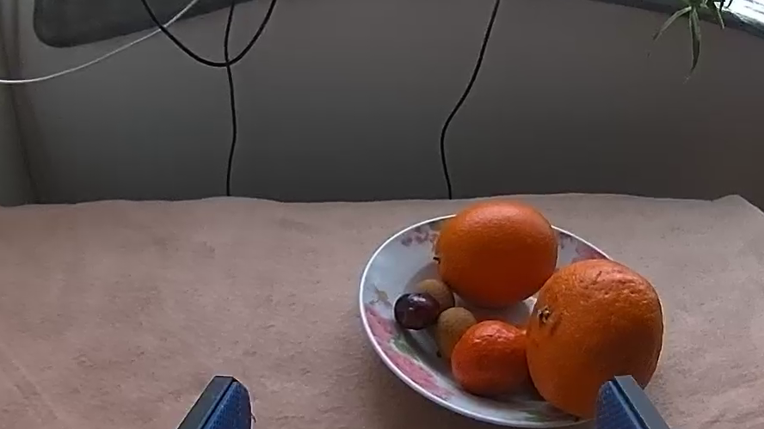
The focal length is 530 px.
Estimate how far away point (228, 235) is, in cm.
37.5
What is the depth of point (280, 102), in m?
0.508
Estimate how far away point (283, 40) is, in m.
0.476
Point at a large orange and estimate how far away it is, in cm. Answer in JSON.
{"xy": [594, 327], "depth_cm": 21.1}
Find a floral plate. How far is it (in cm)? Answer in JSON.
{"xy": [402, 261], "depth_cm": 33.7}
